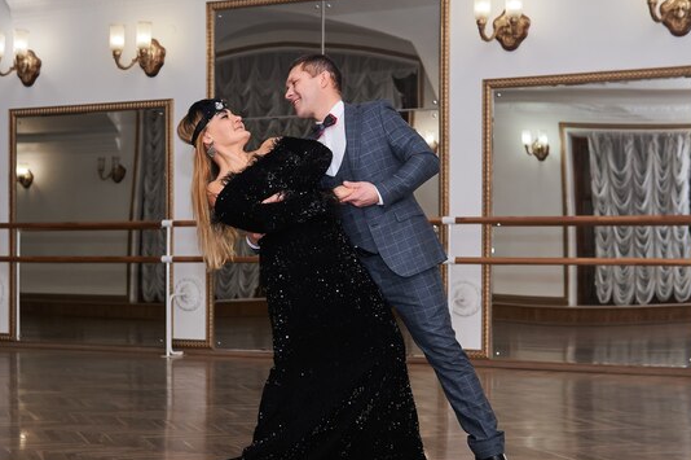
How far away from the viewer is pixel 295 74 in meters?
3.71

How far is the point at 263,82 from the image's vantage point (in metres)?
8.57

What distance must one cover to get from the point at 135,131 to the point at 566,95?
3.48 m

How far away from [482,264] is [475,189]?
0.53 metres

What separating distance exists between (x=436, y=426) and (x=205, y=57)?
182 inches

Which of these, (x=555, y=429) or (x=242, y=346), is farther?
(x=242, y=346)

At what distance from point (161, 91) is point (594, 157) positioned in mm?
3475

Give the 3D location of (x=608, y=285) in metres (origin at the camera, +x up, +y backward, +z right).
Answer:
(-0.38, -7.57, 1.78)

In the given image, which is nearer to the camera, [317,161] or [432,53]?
[317,161]

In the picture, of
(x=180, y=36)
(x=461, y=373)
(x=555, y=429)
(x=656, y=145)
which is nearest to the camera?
(x=461, y=373)

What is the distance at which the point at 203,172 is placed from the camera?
12.4ft

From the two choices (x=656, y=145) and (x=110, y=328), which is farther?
(x=110, y=328)

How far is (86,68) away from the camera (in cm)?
927

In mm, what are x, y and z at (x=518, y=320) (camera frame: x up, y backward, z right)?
(-623, -7688, 1188)

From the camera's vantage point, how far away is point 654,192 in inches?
290

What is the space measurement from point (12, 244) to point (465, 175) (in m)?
4.01

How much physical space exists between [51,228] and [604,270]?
4.53 meters

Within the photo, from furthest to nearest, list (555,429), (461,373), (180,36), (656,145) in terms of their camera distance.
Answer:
(180,36) > (656,145) > (555,429) > (461,373)

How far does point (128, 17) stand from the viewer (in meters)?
9.09

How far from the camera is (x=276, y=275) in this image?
3740mm

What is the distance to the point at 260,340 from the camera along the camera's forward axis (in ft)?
28.1

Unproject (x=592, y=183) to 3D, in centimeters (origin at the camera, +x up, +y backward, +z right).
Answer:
(31, -756, 166)

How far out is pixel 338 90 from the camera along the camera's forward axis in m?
3.76
